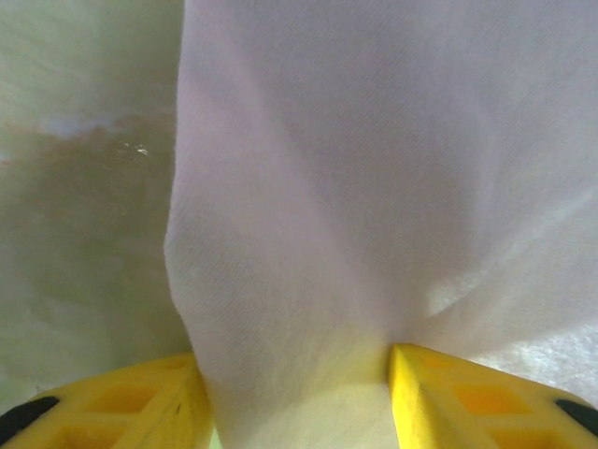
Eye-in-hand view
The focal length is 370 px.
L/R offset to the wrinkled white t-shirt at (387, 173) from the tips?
right 16mm
